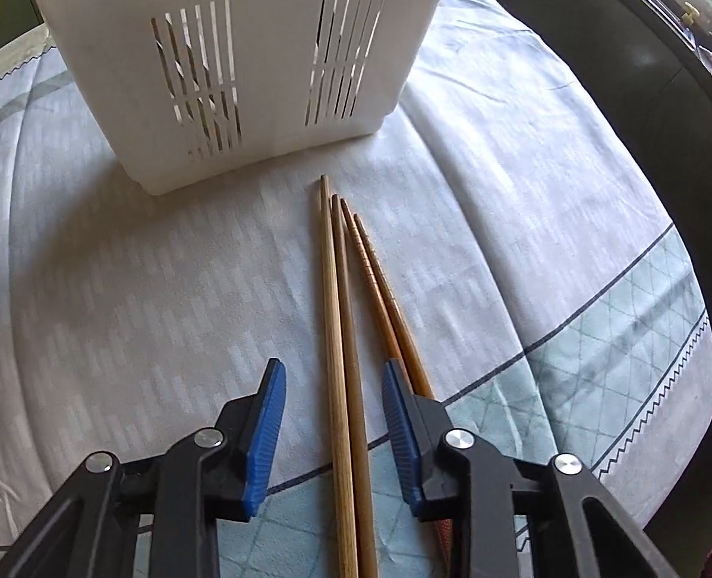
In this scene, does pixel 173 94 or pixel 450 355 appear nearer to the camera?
pixel 173 94

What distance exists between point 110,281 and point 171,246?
34mm

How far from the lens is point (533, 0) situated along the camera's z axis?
1.748 ft

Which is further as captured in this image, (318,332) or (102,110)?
(318,332)

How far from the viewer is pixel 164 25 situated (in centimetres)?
7.4

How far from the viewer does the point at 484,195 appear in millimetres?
189

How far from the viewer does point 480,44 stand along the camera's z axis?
24.4 cm

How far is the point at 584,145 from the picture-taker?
230 mm

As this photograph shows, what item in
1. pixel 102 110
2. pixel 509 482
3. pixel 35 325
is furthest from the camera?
pixel 35 325

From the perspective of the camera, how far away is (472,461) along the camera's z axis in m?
0.07

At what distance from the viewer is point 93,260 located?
140 mm

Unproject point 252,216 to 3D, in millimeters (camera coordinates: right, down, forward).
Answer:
(-47, -33, 161)

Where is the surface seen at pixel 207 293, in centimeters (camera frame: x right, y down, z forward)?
(-6.3, 0.2, 14.7)

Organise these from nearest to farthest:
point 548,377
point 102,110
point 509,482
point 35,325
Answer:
point 509,482 < point 102,110 < point 35,325 < point 548,377

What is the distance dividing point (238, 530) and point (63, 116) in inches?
9.94

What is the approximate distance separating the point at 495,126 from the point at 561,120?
0.08m

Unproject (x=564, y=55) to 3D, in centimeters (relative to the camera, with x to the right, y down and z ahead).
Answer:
(46.4, -49.8, 57.7)

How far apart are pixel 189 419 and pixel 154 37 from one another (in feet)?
0.46

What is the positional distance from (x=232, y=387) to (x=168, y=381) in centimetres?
2.8

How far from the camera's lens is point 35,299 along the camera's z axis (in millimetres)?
127

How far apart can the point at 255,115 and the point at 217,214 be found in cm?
5.0

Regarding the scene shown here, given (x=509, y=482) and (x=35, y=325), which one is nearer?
(x=509, y=482)

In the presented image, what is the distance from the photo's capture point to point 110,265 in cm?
14.1
